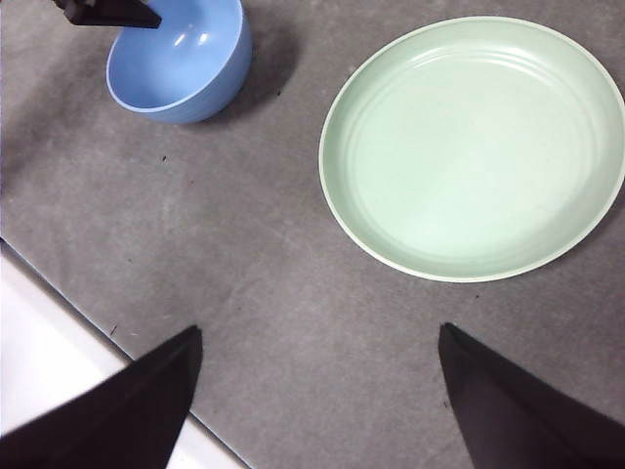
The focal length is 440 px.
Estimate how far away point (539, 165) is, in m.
0.303
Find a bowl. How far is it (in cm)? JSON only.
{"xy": [181, 59], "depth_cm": 42.4}
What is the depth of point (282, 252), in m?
0.343
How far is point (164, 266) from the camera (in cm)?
37.1
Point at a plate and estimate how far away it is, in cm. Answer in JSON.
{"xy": [479, 147], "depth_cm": 32.1}
